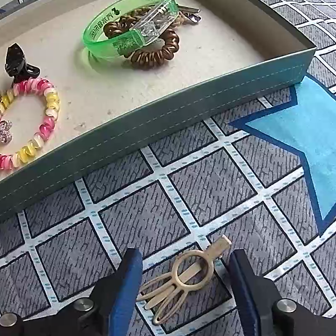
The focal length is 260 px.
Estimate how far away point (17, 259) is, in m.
0.12
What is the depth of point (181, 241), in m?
0.13
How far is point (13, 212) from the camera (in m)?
0.13
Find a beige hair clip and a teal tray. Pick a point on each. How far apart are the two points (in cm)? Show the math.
Beige hair clip: pixel (183, 280), depth ≈ 12.1 cm
Teal tray: pixel (98, 150), depth ≈ 12.9 cm
Offset in the image plane ≈ 7.8 cm
Depth offset = 12.9 − 12.1 = 0.8 cm
Straight-line distance = √(offset in the image plane² + depth offset²) = √(7.8² + 0.8²) = 7.8 cm
